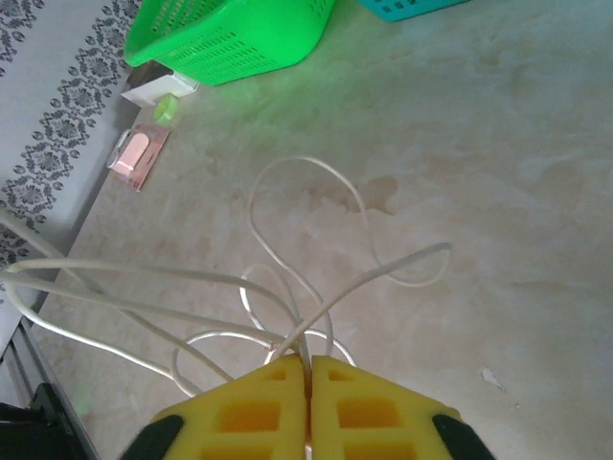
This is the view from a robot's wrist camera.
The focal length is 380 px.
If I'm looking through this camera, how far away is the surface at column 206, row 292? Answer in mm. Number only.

324

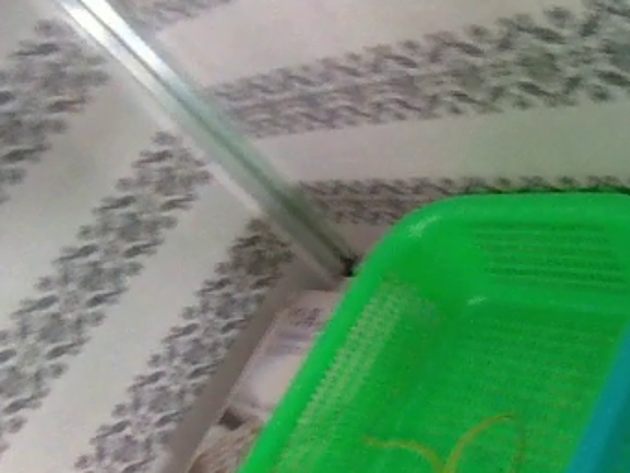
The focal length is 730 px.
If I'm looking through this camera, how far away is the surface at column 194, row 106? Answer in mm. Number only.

741

